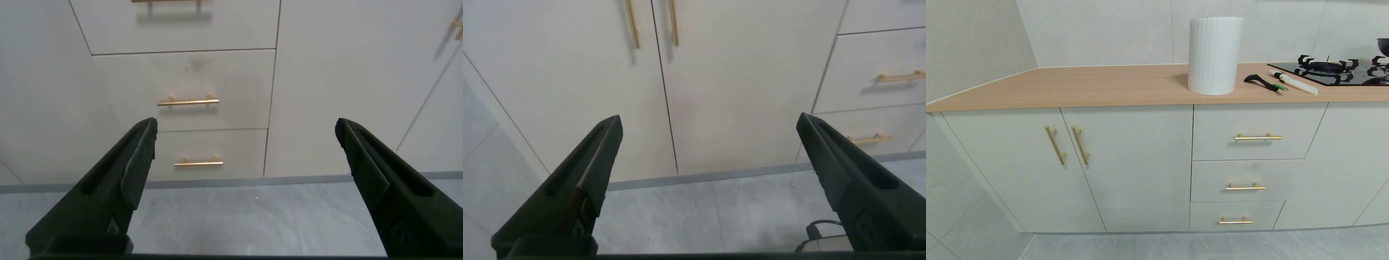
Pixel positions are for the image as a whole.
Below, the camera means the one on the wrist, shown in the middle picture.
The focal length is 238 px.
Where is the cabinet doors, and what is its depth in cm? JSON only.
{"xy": [752, 79], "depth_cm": 58.9}
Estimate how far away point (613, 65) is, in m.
0.530
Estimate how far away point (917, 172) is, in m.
0.920
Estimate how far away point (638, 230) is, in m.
0.768
